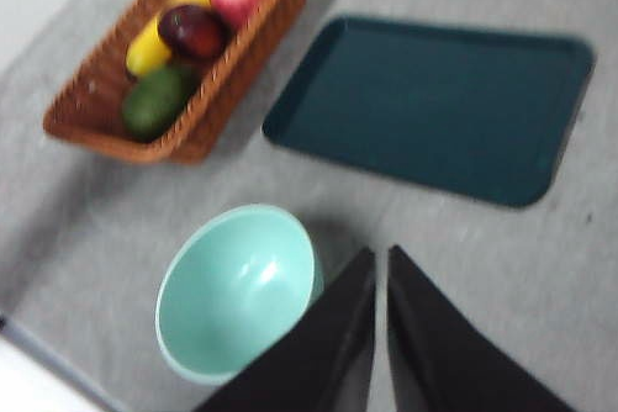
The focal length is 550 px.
Prompt: Based on the wrist camera, what up or down move of the end effector aligns it with the bowl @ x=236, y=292? Tell me briefly.
Response: It's 0.195 m down.

Prompt: Check the distance from my fingertips to the dark flat tray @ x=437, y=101. Tell me briefly.
Response: Something like 0.356 m.

Prompt: Compute the distance along the gripper's forward axis from the finger tips to the avocado. Tell me briefly.
Response: Roughly 0.383 m ahead of the tips.

